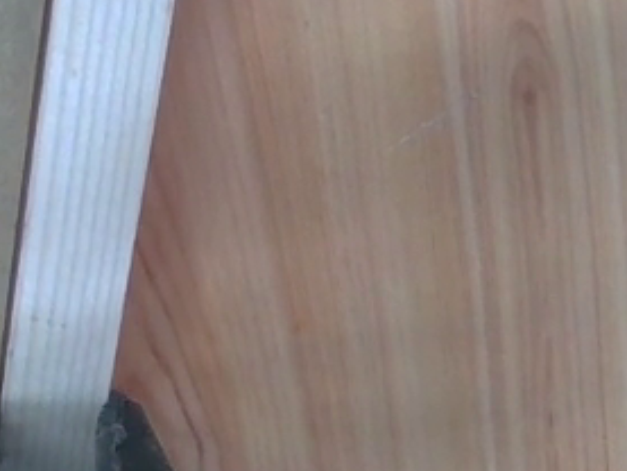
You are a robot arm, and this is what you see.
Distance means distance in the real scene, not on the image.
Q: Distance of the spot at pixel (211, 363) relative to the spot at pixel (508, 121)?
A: Around 57 millimeters, point to point.
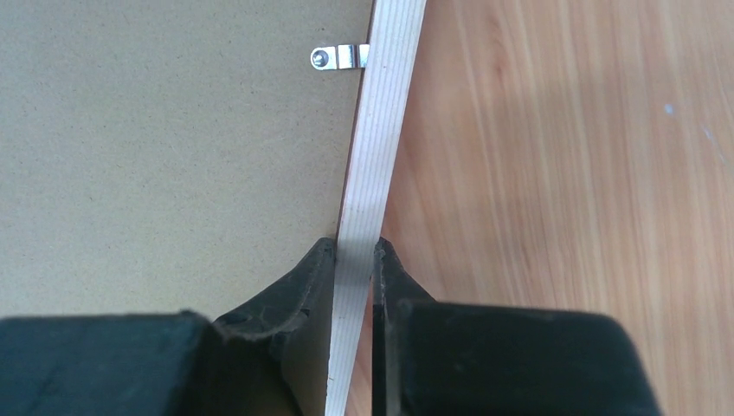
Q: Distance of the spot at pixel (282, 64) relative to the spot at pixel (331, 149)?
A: Around 36 millimeters, point to point.
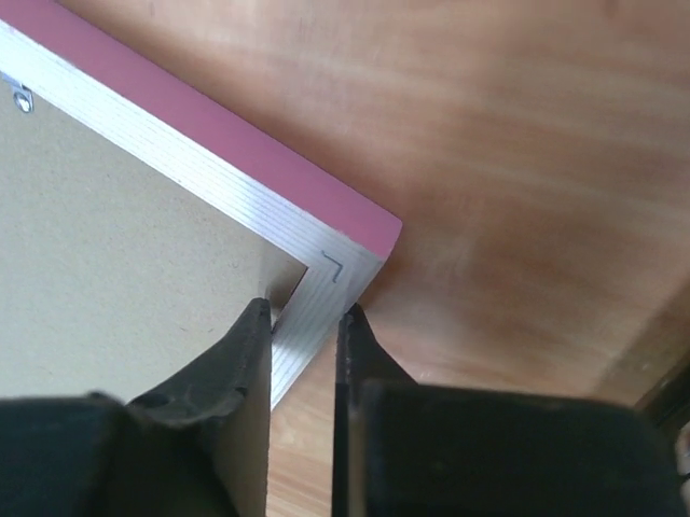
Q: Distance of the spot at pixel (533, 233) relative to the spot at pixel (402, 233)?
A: Around 33 millimeters, point to point.
